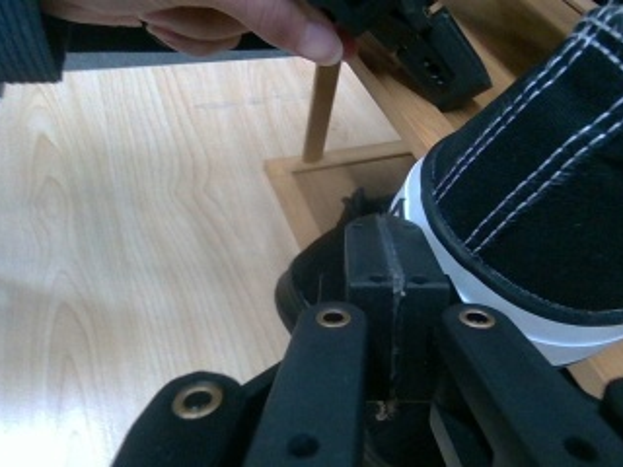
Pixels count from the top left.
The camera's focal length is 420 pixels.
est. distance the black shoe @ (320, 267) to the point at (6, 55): 17.6 centimeters
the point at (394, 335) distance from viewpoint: 8.0 centimeters
